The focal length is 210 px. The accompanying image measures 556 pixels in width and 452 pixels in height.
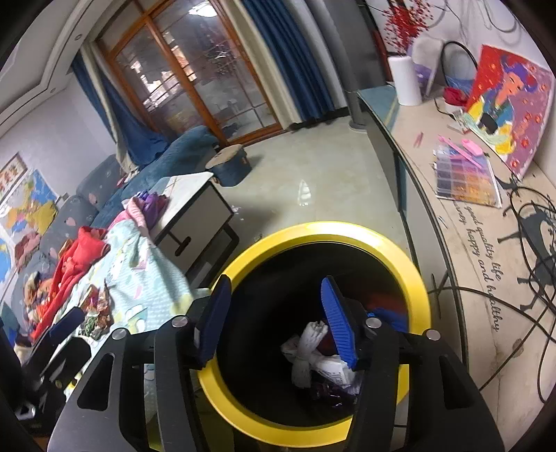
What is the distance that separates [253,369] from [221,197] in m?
0.848

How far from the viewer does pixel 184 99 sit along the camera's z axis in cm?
205.8

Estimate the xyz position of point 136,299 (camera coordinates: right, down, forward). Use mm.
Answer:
(-214, 108, 262)

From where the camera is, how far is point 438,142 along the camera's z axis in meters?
0.397

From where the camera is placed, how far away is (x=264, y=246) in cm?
30.5

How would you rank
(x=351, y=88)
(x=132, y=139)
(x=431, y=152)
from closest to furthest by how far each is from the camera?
(x=431, y=152) → (x=351, y=88) → (x=132, y=139)

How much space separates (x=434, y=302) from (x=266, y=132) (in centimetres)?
223.0

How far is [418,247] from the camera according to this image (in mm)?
482

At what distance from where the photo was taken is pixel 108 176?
226.7 cm

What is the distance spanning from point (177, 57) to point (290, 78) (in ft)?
4.657

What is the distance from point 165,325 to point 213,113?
8.707ft

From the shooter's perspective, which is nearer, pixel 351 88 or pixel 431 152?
pixel 431 152

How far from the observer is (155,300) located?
0.234 metres

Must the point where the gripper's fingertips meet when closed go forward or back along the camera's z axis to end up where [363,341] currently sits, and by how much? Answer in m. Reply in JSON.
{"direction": "back", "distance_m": 0.062}

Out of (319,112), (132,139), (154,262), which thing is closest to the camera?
(154,262)

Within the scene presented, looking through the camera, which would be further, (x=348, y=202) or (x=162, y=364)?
(x=348, y=202)

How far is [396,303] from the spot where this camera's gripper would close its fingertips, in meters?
0.166

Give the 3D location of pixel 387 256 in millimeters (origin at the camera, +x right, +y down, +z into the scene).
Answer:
(122, 31, 210)

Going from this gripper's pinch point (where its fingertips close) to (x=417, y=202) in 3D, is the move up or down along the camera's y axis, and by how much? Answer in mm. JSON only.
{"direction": "up", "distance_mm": 97}

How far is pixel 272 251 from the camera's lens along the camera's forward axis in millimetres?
303

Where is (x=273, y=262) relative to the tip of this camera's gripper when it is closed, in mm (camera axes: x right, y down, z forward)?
(-6, 14, 183)

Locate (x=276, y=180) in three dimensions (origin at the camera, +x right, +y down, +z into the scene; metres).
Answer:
(0.000, -0.334, 1.466)

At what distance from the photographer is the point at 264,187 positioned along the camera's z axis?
146.3 cm

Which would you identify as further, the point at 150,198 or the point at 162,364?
the point at 150,198

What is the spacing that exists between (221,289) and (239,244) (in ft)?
3.535

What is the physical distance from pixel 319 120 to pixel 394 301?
2079 millimetres

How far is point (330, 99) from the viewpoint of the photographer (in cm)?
162.8
